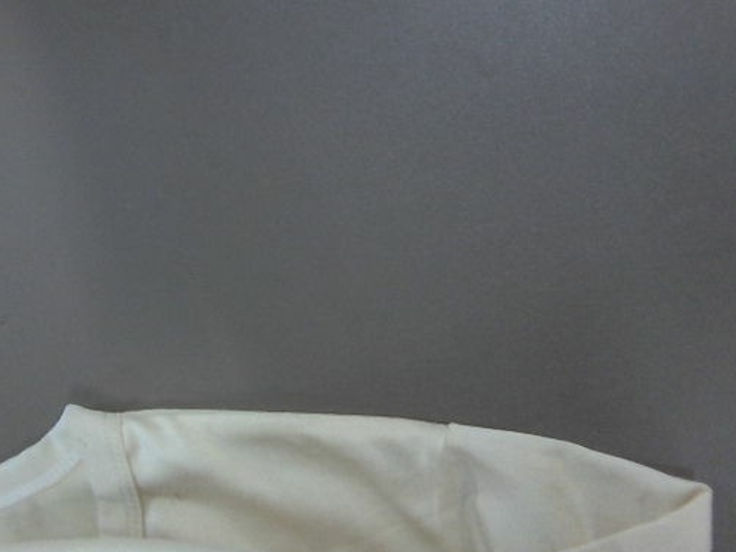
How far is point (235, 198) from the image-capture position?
236mm

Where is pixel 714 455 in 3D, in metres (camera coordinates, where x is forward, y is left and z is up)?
(0.205, -0.101, -0.052)

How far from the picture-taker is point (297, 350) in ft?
0.756

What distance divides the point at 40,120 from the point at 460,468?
198mm

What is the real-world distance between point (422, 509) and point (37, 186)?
182mm

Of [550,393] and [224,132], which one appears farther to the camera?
[224,132]

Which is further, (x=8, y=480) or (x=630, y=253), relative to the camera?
(x=8, y=480)

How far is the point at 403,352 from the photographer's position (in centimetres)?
22.3

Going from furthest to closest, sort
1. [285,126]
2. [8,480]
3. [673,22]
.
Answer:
[8,480] > [285,126] > [673,22]

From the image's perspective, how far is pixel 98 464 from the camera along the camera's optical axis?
9.58 inches

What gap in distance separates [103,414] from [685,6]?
23.3 cm

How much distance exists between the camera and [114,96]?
9.70 inches

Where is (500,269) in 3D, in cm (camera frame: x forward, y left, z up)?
(21.7, -4.2, 0.2)

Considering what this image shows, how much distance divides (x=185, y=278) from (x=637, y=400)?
0.153 metres

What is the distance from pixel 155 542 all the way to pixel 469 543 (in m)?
0.100

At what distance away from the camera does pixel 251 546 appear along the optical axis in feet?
0.752

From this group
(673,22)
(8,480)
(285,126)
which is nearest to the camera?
(673,22)

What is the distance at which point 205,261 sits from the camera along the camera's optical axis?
0.238 m

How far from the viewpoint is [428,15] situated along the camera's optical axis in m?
0.223

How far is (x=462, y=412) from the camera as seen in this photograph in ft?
0.719

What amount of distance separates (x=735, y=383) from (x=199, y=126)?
7.46 inches

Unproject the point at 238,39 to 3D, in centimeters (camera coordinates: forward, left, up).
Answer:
(23.6, 4.6, 8.4)
